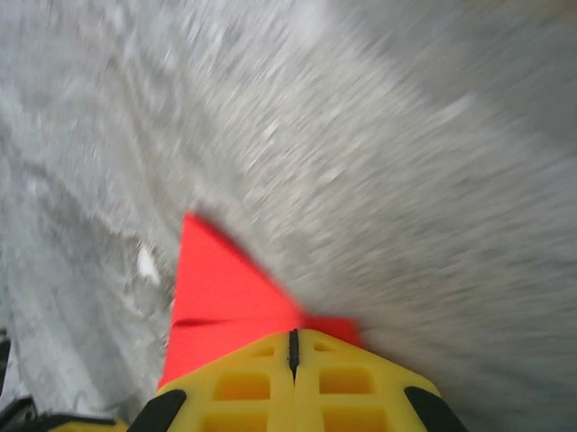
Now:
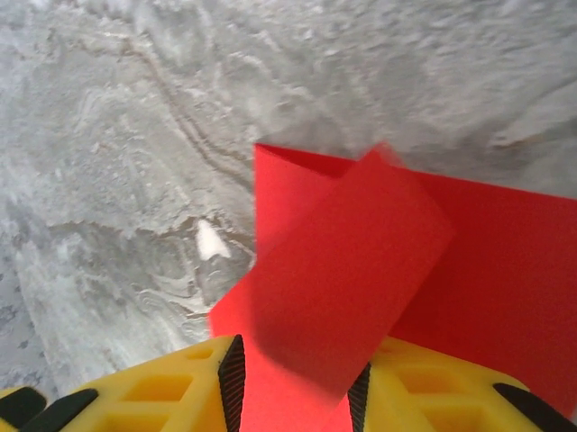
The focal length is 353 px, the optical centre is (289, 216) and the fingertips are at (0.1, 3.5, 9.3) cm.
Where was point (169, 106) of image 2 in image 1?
[138, 137]
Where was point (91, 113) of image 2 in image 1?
[75, 92]
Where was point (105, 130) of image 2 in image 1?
[84, 114]
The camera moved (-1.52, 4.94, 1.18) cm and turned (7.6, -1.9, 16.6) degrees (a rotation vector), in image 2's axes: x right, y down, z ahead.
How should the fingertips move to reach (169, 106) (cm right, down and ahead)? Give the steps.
Match in image 1: (138, 137)
Lens distortion: small
With the camera's turn undone = (138, 137) rotated by (-7.6, 1.9, -16.6) degrees = (144, 228)
Disparity in y = 228 - 106 = 122 px
Pixels from centre = 228 - 216 = 12 px
Depth = (focal length * move down - pixels from centre * move ahead) / disparity = (353 * 4.94 - 12 * 1.18) / 122 = (1743.82 - 14.16) / 122 = 1729.66 / 122 = 14.2 cm
Right of the camera = (x - centre x) * depth / focal length = (169 - 289) * 14.2 / 353 = -4.8 cm
Down from the camera = (y - centre y) * depth / focal length = (106 - 216) * 14.2 / 353 = -4.4 cm
From the fingertips = (right, down, depth) - fingertips = (-4.8, -4.4, 14.2) - (0.1, 3.5, 9.3) = (-4.9, -7.9, 4.9) cm
Between the fingers? no
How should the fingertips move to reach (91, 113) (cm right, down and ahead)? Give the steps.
Match in image 1: (75, 92)
Lens distortion: small
With the camera's turn undone = (75, 92) rotated by (-7.6, 1.9, -16.6) degrees = (77, 205)
Disparity in y = 205 - 113 = 92 px
Pixels from centre = 205 - 216 = -11 px
Depth = (focal length * move down - pixels from centre * move ahead) / disparity = (353 * 4.94 - (-11) * 1.18) / 92 = (1743.82 - (-12.98)) / 92 = 1756.8 / 92 = 19.1 cm
Right of the camera: about -10.9 cm
Down from the camera: about -5.6 cm
From the fingertips = (right, down, depth) - fingertips = (-10.9, -5.6, 19.1) - (0.1, 3.5, 9.3) = (-11.0, -9.1, 9.8) cm
Between the fingers? no
